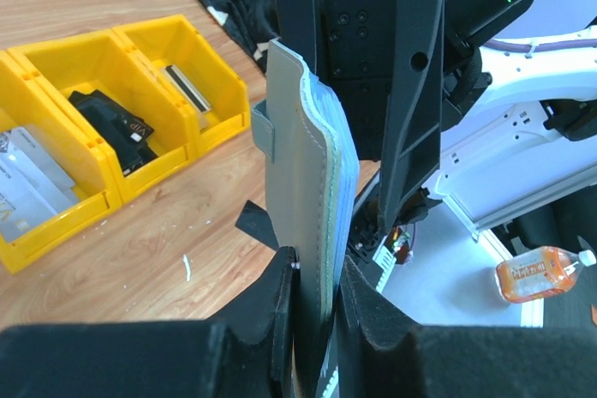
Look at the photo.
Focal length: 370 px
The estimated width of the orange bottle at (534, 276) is 104mm.
